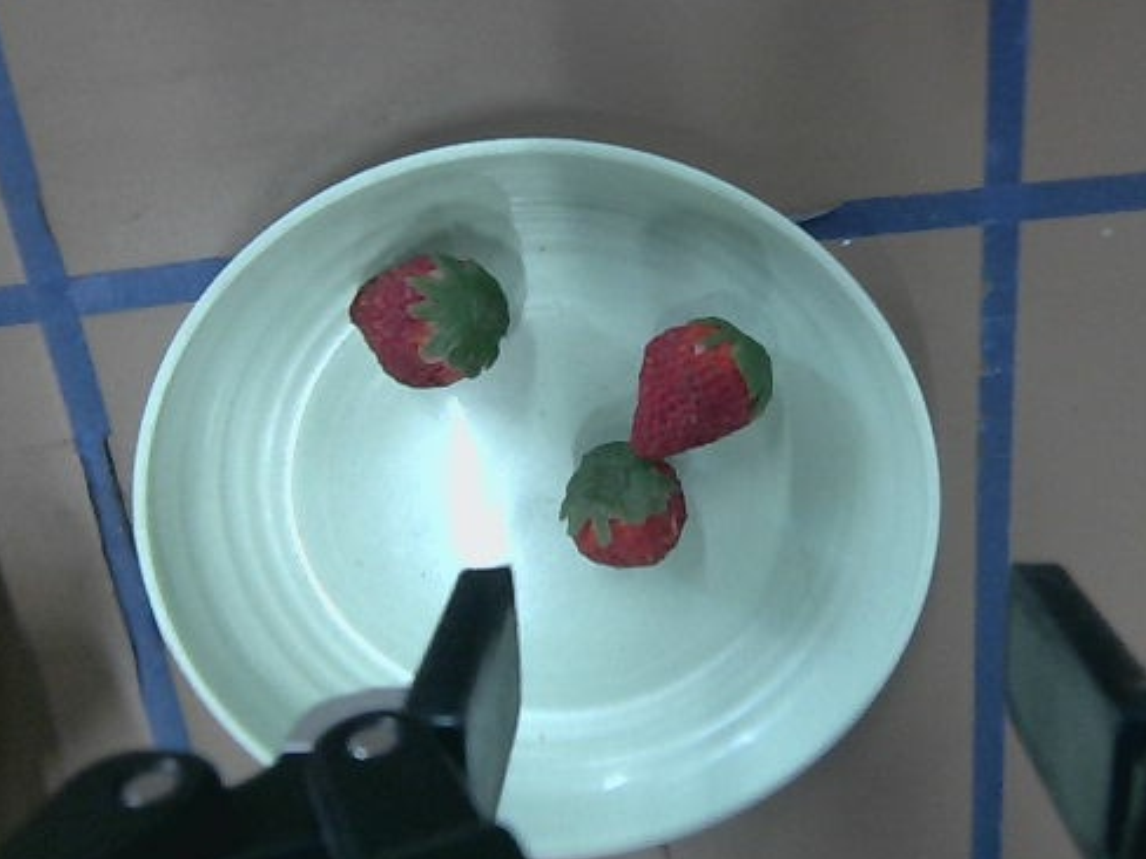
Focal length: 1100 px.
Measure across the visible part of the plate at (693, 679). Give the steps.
Actual span ≈ 19.6 cm
Opposite edges: (167, 353), (916, 621)
Span in pixels = √((916 − 167)² + (621 − 353)²) = 796 px
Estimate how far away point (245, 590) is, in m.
0.285
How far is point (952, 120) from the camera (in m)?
0.273
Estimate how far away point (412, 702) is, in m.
0.112
